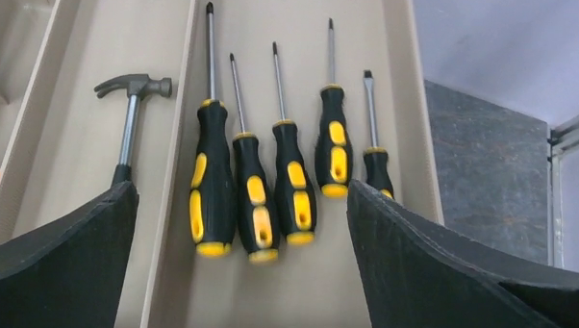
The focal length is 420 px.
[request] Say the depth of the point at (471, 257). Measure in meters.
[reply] Approx. 0.084 m.
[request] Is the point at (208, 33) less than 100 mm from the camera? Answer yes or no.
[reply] No.
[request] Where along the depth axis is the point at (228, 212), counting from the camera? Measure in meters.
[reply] Approx. 0.245 m.
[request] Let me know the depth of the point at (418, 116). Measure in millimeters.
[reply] Approx. 287 mm.
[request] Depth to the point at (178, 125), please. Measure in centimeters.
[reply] Approx. 24.0 cm.
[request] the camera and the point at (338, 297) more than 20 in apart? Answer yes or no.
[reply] No.
